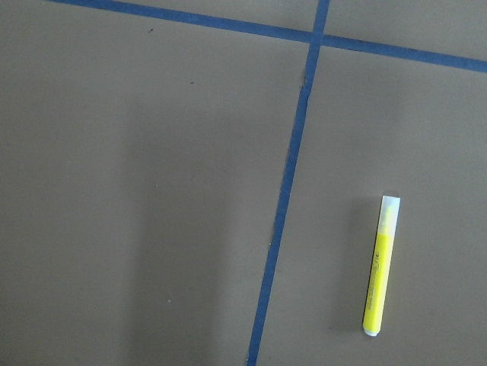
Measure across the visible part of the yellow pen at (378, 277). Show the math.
Physical span ≈ 13.3 cm
Edge pixels: (370, 334), (391, 197)
Span in the image = √((391 − 370)² + (334 − 197)²) = 139 px
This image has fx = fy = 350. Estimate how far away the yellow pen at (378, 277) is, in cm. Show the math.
Depth = focal length × physical span ÷ span in the image = 350 × 13.3 ÷ 139 = 33.5 cm
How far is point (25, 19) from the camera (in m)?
0.353
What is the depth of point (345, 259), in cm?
34.1
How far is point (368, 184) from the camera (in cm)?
33.5
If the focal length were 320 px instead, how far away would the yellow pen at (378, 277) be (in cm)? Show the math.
Depth = focal length × physical span ÷ span in the image = 320 × 13.3 ÷ 139 = 30.6 cm
